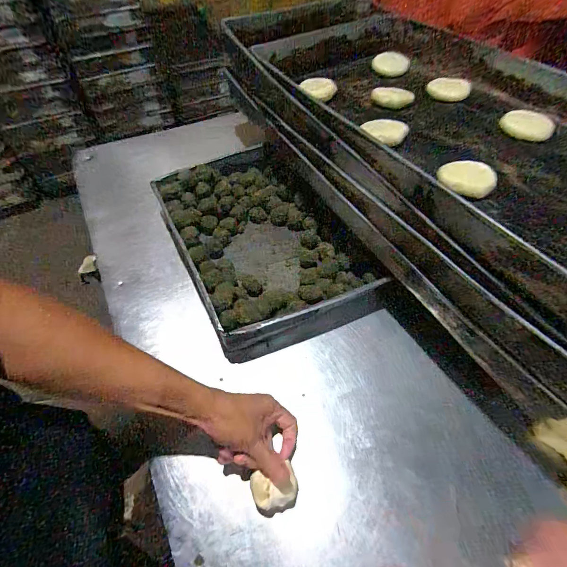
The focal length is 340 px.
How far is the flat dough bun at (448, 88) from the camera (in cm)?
59.7
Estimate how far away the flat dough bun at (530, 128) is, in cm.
50.3
